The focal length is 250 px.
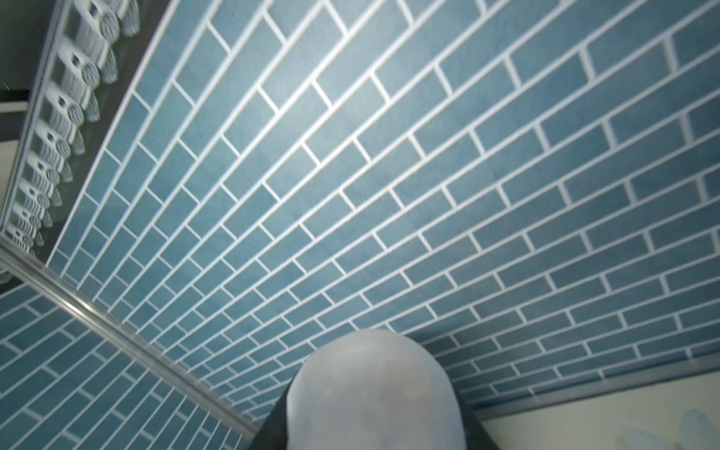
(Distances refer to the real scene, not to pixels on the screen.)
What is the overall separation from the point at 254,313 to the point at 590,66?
65.1cm

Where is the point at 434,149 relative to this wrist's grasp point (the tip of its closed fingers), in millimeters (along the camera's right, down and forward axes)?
(92, -157, 243)

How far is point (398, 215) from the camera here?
39.1 centimetres

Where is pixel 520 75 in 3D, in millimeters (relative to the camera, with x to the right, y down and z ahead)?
(174, -170, 287)

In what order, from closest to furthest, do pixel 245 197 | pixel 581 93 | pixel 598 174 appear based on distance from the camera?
pixel 581 93 → pixel 598 174 → pixel 245 197

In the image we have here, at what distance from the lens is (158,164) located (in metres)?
0.415

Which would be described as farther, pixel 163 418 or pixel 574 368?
pixel 163 418

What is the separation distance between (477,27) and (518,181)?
178mm

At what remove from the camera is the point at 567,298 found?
40.8 cm

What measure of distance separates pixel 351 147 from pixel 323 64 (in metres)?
0.098

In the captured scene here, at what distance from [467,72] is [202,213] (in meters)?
0.456

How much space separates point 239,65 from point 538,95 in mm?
367

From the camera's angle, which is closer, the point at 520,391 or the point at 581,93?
the point at 581,93

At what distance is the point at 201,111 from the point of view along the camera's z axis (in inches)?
14.24

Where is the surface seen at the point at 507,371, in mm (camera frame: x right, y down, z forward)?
(283, 254, 510)

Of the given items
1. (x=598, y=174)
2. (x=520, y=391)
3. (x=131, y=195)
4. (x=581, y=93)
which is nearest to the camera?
(x=581, y=93)

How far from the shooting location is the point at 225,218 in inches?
17.54

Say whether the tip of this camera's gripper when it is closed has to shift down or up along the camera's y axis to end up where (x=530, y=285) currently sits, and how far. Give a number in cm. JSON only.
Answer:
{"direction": "down", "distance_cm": 2.4}

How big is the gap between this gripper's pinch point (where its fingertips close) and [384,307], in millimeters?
398

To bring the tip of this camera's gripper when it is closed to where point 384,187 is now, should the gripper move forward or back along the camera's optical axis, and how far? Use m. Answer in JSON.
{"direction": "forward", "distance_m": 0.278}

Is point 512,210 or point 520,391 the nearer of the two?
point 512,210

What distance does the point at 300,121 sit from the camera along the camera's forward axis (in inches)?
13.67

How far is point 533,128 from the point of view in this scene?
1.013 feet

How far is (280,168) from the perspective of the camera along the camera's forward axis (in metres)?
0.384

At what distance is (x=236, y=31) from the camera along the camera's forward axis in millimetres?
308

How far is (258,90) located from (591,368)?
0.711 meters

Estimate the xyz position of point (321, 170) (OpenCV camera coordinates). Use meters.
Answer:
(-0.065, -0.090, 0.375)
